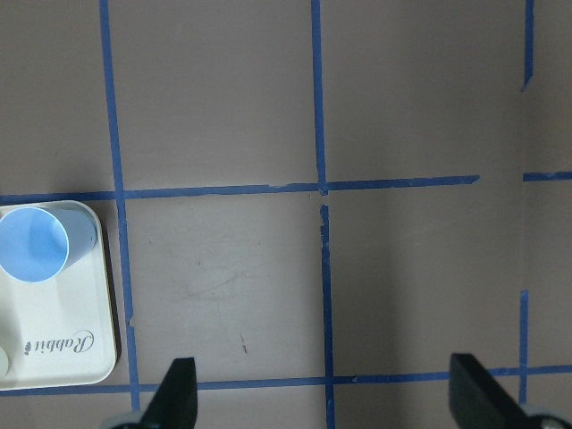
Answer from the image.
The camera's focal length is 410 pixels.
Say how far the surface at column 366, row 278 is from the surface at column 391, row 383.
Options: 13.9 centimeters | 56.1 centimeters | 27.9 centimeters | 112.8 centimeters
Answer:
13.9 centimeters
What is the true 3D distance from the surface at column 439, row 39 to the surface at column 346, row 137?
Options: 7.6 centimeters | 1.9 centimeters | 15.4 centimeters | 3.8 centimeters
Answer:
15.4 centimeters
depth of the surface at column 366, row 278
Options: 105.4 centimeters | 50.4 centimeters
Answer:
50.4 centimeters
